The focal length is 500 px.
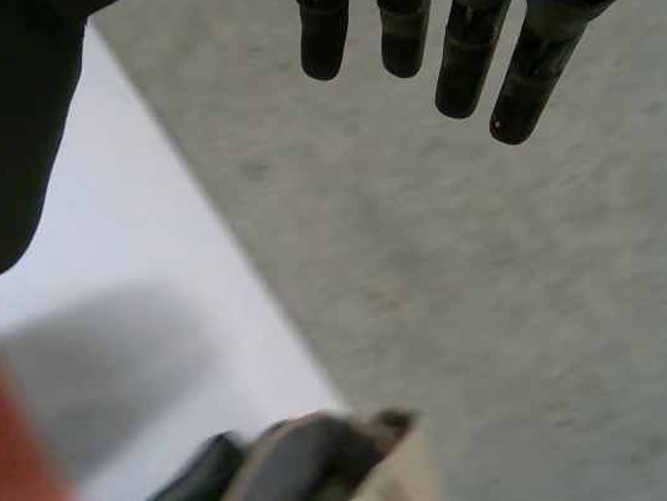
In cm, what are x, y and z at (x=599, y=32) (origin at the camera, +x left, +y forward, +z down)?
(-26.0, 49.9, -21.4)

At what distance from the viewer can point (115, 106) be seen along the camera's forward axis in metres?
0.53

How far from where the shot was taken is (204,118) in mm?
591

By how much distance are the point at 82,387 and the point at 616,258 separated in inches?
19.95

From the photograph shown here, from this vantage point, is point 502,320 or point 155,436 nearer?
point 155,436

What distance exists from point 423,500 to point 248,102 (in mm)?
478

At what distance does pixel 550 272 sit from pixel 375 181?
0.21m

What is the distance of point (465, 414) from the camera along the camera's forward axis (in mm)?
581

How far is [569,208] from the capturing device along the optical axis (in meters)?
0.53

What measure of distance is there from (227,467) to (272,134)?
385 millimetres

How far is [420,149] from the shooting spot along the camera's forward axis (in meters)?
0.55

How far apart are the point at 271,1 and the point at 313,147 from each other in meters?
0.17

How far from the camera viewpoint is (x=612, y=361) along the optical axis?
0.54 meters

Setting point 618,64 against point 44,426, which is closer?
point 44,426

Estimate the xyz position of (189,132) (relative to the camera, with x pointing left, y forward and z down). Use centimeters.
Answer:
(17.7, 59.8, -14.4)

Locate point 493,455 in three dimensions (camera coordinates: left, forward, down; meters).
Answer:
(-0.185, 0.580, 0.237)

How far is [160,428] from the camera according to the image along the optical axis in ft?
1.03

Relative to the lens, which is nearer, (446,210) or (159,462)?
(159,462)

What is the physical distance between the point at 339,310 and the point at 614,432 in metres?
0.33

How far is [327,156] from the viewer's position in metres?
0.57

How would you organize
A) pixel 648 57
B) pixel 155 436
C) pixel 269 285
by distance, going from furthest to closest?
pixel 269 285, pixel 648 57, pixel 155 436

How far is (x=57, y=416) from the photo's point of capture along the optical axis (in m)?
0.26

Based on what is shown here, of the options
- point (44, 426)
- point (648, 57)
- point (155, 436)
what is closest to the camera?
point (44, 426)
